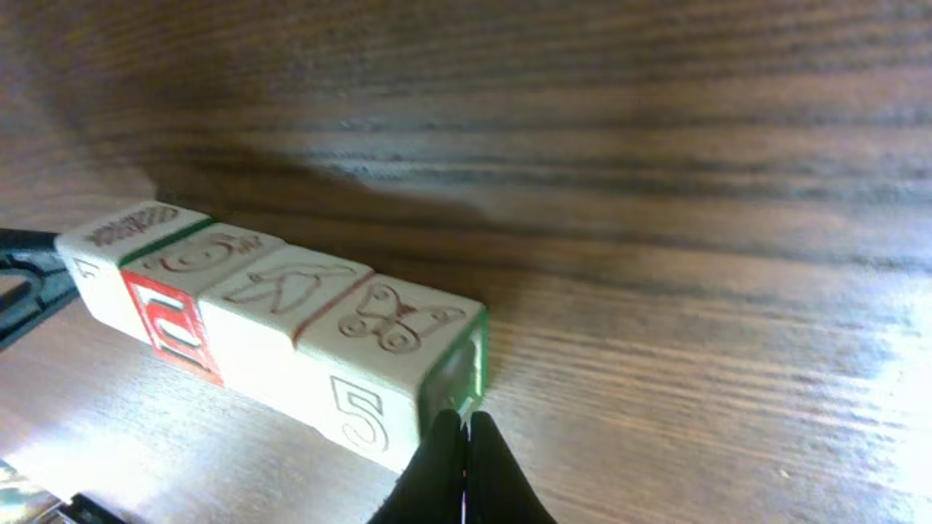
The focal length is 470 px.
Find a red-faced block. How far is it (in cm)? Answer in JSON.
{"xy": [172, 275], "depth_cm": 11.6}
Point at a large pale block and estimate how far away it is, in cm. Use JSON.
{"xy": [111, 240], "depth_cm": 12.9}
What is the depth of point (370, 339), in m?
0.096
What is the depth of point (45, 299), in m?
0.141
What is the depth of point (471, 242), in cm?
10.2
